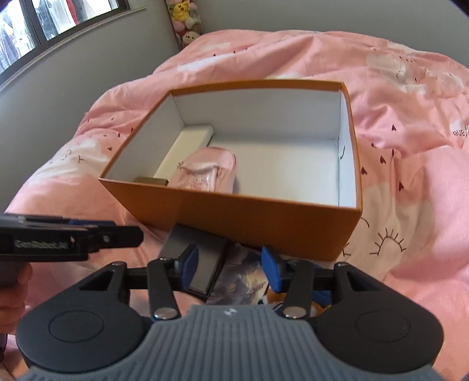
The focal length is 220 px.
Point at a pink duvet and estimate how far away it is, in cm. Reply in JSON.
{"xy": [412, 200], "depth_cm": 22.3}
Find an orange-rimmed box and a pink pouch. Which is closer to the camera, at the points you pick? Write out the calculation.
Orange-rimmed box: at (307, 208), depth ≈ 16.4 cm
Pink pouch: at (209, 170), depth ≈ 28.3 cm
Depths: 16.4 < 28.3
Closer: orange-rimmed box
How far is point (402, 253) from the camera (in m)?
0.213
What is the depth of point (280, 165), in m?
0.339
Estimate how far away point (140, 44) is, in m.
1.359
